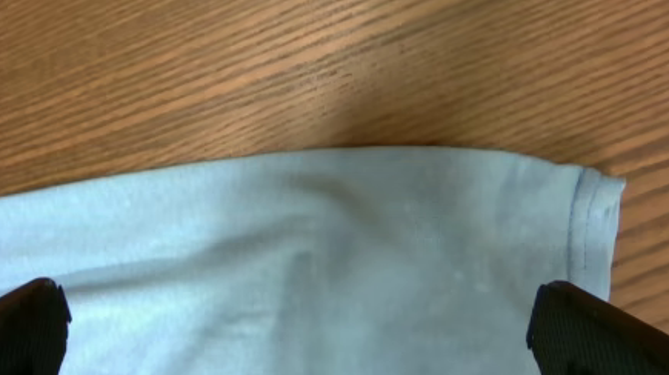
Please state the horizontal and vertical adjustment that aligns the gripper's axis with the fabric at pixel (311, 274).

right: 5 mm and down: 85 mm

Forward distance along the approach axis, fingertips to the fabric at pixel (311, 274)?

106 mm

